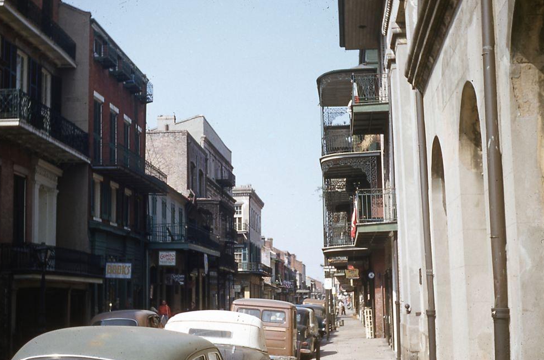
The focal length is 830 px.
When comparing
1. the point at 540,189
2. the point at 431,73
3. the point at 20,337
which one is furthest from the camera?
the point at 20,337

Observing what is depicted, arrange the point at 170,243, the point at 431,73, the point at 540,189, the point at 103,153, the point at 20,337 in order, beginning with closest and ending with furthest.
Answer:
1. the point at 540,189
2. the point at 431,73
3. the point at 20,337
4. the point at 103,153
5. the point at 170,243

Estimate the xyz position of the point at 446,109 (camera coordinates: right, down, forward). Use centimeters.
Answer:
(247, -100, 1176)

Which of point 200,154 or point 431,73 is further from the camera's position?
point 200,154

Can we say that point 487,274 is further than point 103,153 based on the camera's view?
No

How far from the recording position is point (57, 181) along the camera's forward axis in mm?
29498

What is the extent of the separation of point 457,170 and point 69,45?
21830 millimetres

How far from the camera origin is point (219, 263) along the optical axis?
54565mm

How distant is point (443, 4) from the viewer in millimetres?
10565

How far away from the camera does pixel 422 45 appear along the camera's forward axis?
12316 mm

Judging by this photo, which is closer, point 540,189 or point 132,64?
point 540,189

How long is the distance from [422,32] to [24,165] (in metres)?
17.1

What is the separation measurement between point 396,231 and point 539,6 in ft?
55.5

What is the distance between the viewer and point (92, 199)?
101ft

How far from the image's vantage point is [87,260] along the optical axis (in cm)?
2859

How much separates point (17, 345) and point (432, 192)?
15126 mm

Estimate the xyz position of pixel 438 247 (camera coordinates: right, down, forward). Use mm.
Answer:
(2742, 1107, 13601)

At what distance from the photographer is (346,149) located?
33.4 metres

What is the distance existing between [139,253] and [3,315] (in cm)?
1364

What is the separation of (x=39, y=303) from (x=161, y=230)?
49.7 ft

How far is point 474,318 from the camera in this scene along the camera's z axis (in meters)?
10.4

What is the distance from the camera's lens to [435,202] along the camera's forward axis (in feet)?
45.2

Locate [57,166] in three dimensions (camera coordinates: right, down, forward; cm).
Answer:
(-754, -46, 2909)
